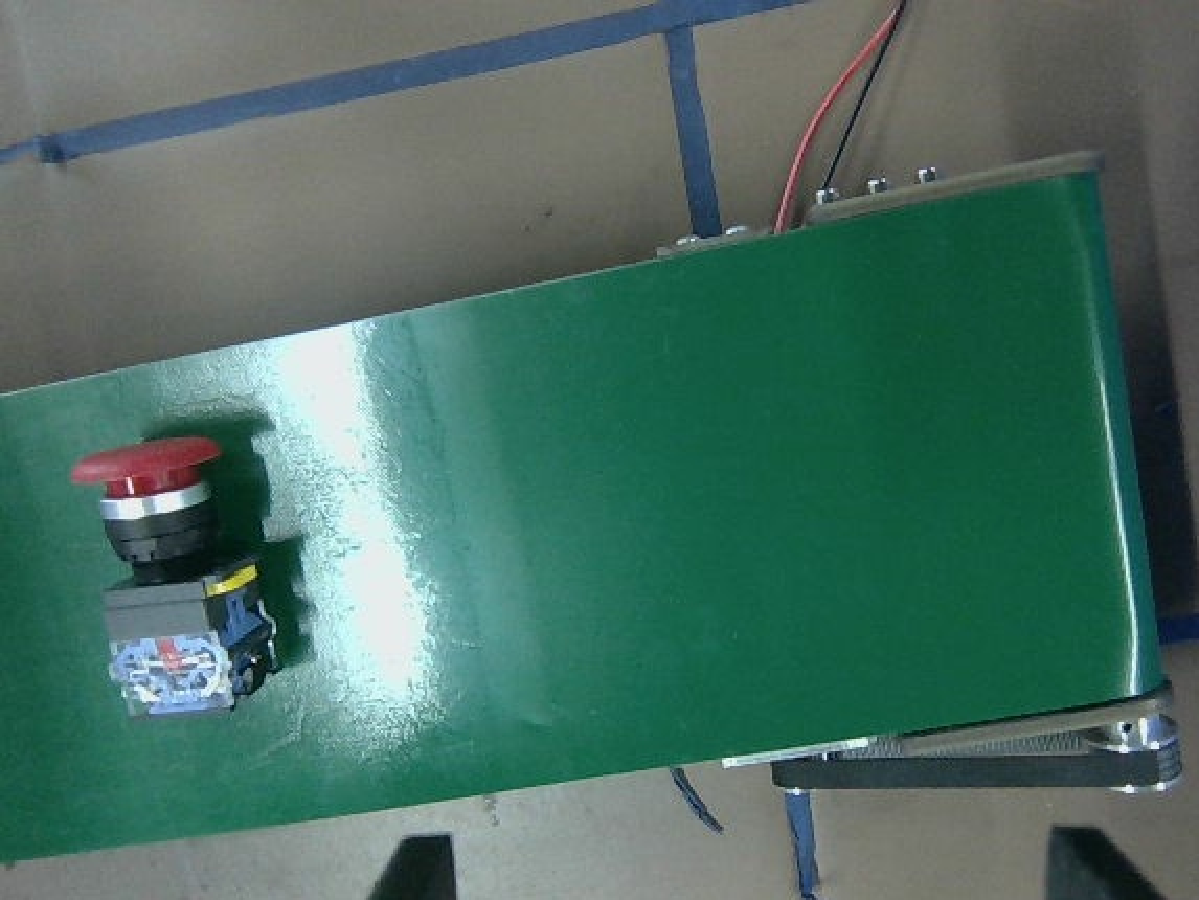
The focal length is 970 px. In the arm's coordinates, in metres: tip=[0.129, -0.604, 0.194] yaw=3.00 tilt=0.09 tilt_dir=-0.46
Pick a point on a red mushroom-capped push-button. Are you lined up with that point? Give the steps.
Red mushroom-capped push-button: at (160, 465)
Going straight down, the gripper lands at: (755, 658)
Error right in the picture ~ -0.171 m
Error up in the picture ~ 0.061 m
Picture right, in the arm's axes = (cos(yaw), sin(yaw)) = (cos(3.00), sin(3.00)) = (-0.990, 0.141)
Picture up, in the arm's axes = (-sin(yaw), cos(yaw)) = (-0.141, -0.990)
Move = error right * picture right + error up * picture up = -0.171 * (-0.990, 0.141) + 0.061 * (-0.141, -0.990) = (0.161, -0.085) m
New position = tip + move = (0.129, -0.604) + (0.161, -0.085) = (0.290, -0.689) m
Length of the move = sqrt(0.161**2 + (-0.085)**2) = 0.182 m
Lined up (within 0.02 m)? 0.182 >= 0.02, so no
